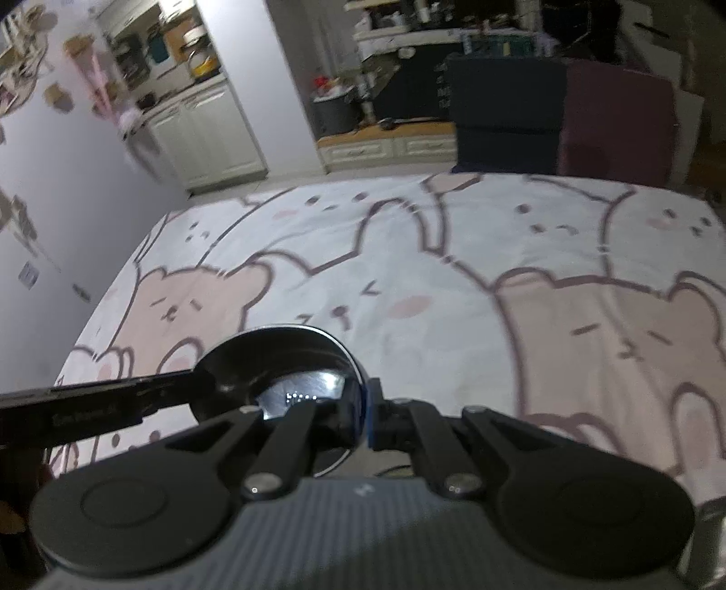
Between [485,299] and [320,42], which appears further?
[320,42]

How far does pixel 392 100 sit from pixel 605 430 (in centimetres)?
208.0

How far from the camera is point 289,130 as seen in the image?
6.495 feet

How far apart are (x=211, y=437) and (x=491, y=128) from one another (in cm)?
117.7

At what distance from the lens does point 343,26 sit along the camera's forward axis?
1.679 m

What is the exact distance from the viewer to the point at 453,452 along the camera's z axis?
6.7 centimetres

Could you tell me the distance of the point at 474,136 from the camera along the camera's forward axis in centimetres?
100.0

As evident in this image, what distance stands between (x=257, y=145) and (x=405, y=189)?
206.6 cm

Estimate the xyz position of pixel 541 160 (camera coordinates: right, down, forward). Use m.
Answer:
(0.616, -0.511, 0.972)

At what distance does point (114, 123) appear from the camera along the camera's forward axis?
2.469 feet

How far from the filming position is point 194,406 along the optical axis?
17.7 cm

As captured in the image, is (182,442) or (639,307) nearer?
(182,442)

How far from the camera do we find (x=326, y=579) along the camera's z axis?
0.036 m

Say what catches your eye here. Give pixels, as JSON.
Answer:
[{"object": "grey wall", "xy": [68, 191]}]

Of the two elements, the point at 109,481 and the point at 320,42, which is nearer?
the point at 109,481

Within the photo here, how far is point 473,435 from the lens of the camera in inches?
3.15

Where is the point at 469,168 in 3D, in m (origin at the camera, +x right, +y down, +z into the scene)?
(0.375, -0.495, 1.086)

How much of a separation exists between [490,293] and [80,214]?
1090 mm
